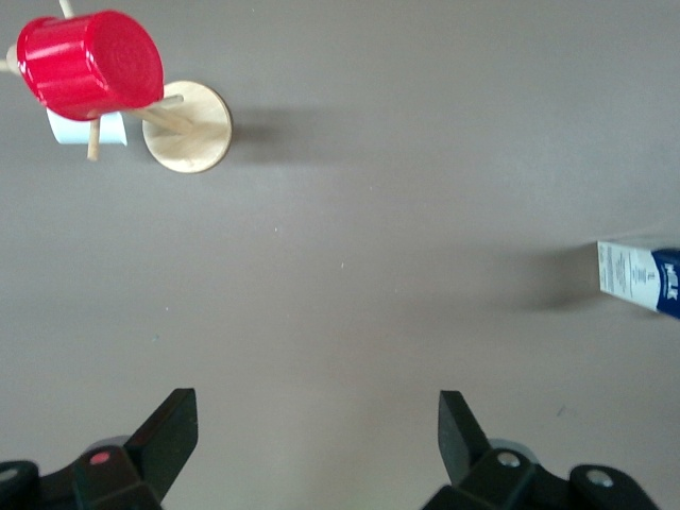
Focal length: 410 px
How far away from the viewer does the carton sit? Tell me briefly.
The z-distance from the camera to the carton is 19.2in.
